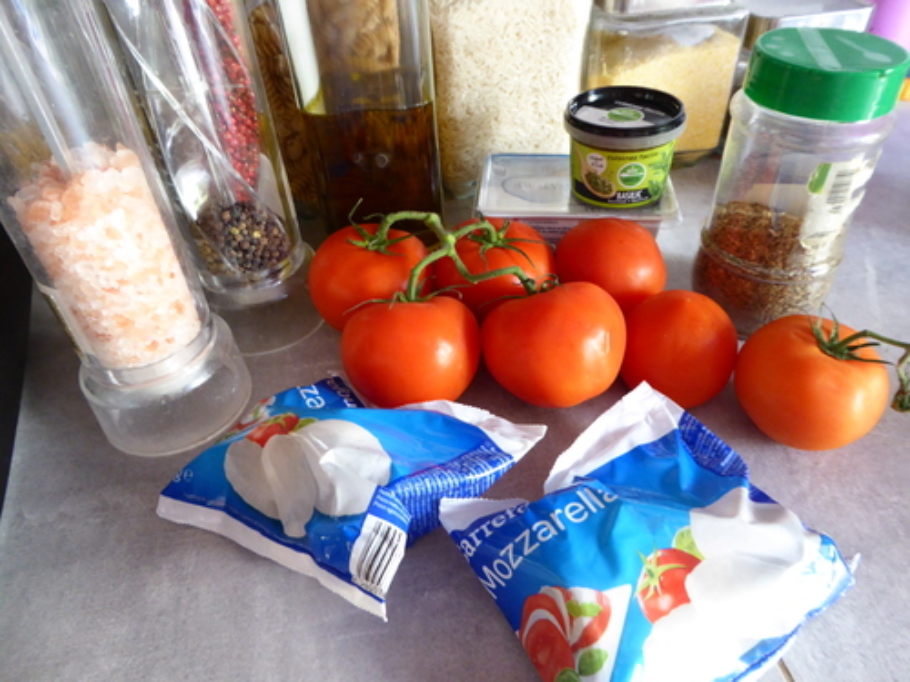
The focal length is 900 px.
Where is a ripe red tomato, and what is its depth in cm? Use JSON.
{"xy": [808, 386], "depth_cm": 36.9}
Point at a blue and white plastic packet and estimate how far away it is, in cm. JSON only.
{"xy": [341, 481], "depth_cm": 34.2}
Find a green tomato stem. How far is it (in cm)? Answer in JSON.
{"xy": [450, 251], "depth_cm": 40.8}
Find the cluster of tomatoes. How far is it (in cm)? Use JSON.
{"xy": [572, 328], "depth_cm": 38.2}
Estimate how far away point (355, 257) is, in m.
0.427
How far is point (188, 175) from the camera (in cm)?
42.4
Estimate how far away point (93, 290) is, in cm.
36.5
